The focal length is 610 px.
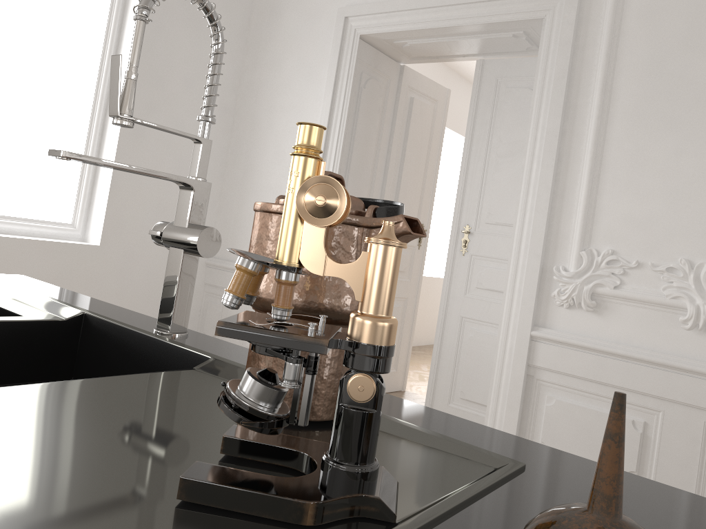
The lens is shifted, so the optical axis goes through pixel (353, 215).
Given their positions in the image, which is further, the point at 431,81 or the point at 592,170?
the point at 431,81

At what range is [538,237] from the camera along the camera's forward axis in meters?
3.04

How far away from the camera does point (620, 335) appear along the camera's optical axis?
2812 mm

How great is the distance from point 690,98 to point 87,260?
3375 mm

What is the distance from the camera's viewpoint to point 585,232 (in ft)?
9.66

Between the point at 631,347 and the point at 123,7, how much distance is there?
3548 mm

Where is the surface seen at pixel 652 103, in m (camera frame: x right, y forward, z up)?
(1.40, 2.86, 0.53)

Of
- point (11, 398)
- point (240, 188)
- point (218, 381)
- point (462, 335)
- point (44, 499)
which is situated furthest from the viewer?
point (240, 188)

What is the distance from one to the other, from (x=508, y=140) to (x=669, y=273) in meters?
1.40

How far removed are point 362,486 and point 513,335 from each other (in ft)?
9.06

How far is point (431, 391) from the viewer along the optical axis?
3.92 m

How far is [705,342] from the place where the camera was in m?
2.61

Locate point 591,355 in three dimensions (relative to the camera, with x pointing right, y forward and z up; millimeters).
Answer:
(1117, 2849, -652)

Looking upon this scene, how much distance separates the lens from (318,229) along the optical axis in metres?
0.49

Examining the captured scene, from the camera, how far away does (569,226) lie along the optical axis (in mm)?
3004

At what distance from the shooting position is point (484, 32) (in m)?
3.59

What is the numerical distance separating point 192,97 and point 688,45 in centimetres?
299

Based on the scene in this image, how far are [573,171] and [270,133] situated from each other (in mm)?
2122

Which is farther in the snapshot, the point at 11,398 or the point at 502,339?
the point at 502,339

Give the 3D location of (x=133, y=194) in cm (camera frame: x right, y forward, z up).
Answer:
(-141, 390, 14)

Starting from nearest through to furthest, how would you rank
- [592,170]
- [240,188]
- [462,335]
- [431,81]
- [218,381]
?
[218,381], [592,170], [462,335], [240,188], [431,81]

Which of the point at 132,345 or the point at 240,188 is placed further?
the point at 240,188

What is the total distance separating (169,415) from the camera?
0.63 metres
